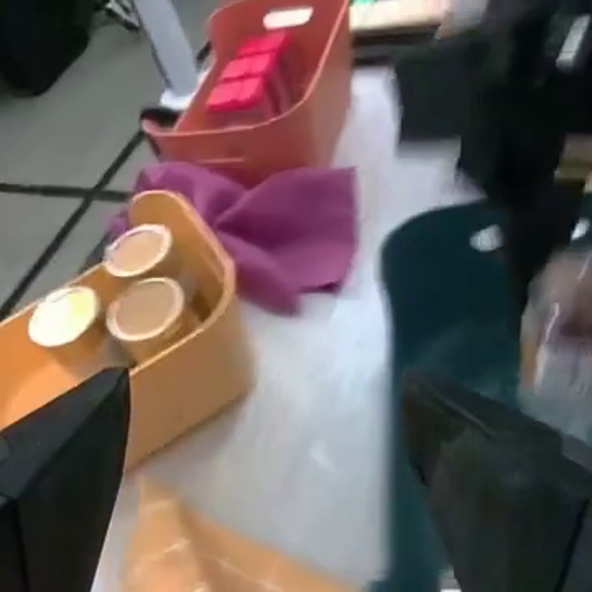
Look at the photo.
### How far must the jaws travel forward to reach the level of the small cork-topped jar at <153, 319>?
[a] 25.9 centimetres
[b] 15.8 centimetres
a

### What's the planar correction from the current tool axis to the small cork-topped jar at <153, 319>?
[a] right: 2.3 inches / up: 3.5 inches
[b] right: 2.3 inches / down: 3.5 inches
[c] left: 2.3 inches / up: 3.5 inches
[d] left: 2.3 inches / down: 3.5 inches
d

